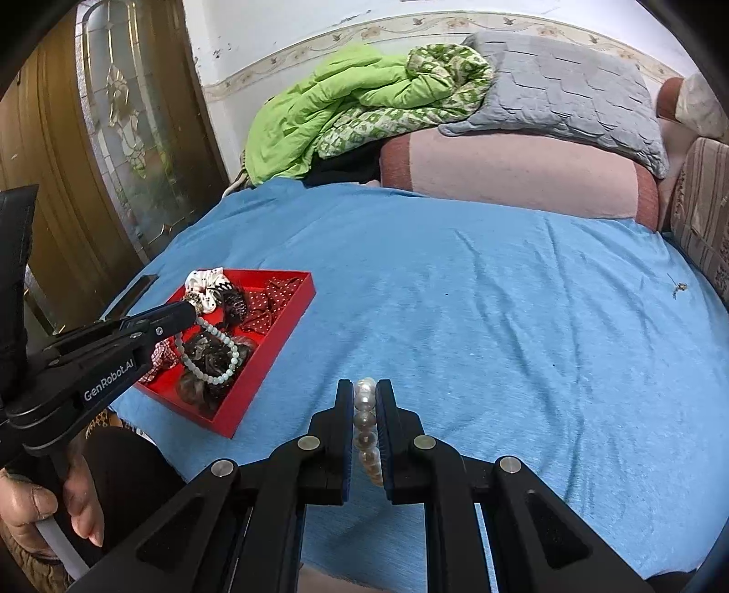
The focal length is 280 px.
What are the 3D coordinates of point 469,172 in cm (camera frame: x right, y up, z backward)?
(26.5, 34.3, -57.5)

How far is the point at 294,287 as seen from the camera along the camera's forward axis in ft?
1.177

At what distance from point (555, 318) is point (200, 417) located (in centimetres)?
41.1

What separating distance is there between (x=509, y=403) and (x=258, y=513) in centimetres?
24.1

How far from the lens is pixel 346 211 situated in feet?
1.982

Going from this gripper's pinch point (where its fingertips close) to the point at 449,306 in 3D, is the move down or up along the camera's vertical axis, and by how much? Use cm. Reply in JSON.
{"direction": "up", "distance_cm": 4.7}

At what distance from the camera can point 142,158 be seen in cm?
73.6

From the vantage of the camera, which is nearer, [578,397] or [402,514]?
[402,514]

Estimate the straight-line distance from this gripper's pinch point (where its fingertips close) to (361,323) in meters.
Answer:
0.206

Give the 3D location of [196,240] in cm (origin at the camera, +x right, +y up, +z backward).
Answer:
(-42.4, 19.3, -62.2)

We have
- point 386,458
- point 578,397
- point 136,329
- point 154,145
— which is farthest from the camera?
point 154,145

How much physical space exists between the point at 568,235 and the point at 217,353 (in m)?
0.610

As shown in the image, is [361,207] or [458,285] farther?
[361,207]

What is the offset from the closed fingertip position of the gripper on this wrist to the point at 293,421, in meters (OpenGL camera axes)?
(-0.063, -0.065, -0.117)

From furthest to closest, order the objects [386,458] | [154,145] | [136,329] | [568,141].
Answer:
[154,145] → [568,141] → [136,329] → [386,458]

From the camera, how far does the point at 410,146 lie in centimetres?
61.3

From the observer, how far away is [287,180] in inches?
29.87

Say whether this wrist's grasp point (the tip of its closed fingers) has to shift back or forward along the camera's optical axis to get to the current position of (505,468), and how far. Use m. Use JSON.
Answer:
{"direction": "back", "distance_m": 0.070}

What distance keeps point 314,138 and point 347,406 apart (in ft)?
2.810

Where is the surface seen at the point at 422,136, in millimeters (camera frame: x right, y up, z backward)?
(160, 452, -595)

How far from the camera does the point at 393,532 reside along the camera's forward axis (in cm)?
16.2

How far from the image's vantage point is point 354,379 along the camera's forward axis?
0.273 meters

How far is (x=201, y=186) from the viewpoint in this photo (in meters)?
1.055

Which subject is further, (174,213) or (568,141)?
(174,213)

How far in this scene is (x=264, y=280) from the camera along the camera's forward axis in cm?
40.5

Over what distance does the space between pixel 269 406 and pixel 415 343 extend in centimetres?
16.7

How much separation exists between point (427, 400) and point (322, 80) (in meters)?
0.897
